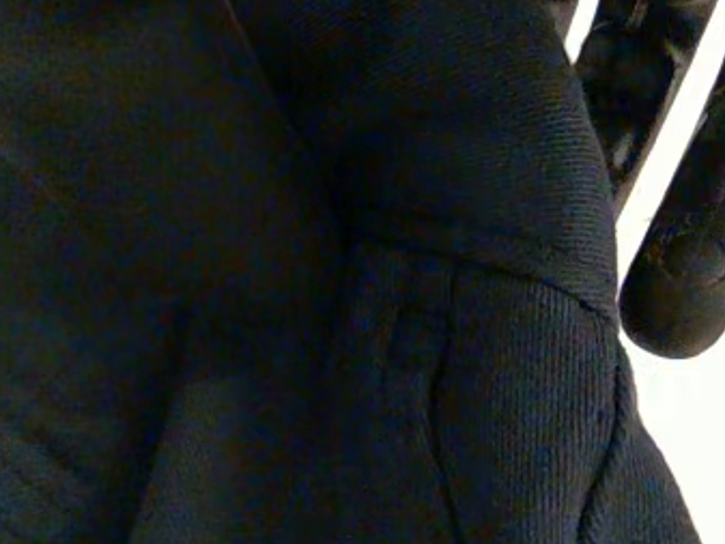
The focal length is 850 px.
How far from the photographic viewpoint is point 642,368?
60.5 centimetres

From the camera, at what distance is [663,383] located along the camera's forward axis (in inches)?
23.49

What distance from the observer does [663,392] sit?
1.954 ft

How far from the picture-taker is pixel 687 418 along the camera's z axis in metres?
0.585
